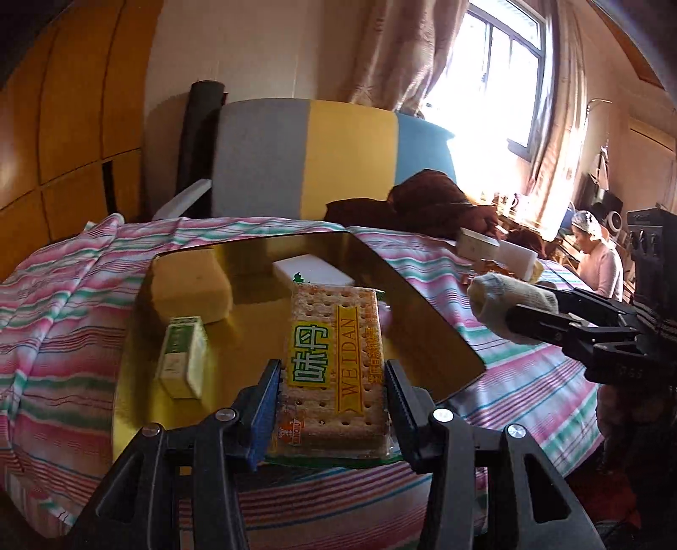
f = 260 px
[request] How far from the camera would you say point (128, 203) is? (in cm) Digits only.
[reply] 89.4
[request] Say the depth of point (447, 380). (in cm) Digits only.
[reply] 21.7
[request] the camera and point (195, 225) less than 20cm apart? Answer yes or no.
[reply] no
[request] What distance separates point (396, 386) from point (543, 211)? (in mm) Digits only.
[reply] 2045
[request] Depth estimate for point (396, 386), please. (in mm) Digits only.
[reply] 94
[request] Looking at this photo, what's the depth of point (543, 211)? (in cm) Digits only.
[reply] 134.3
